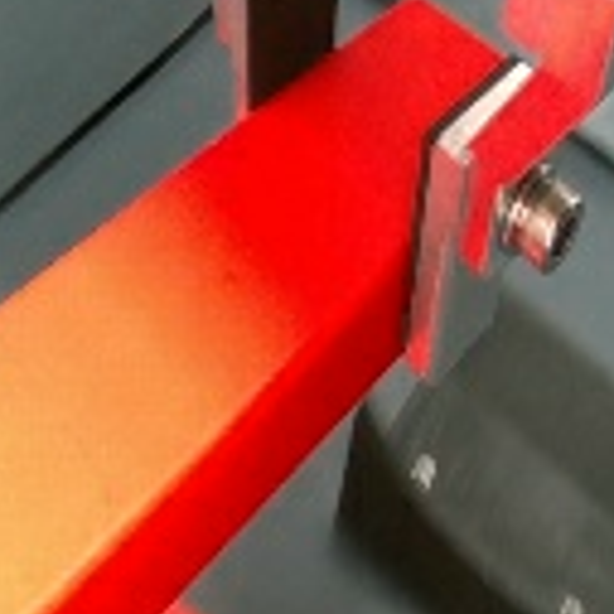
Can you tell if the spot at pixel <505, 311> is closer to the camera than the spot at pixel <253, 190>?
no
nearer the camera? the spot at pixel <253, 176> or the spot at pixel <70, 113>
the spot at pixel <253, 176>
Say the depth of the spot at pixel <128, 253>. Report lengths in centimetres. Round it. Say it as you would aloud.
twelve centimetres
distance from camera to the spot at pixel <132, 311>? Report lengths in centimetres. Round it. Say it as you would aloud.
eleven centimetres
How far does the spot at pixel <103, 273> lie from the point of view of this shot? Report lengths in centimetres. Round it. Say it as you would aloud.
twelve centimetres
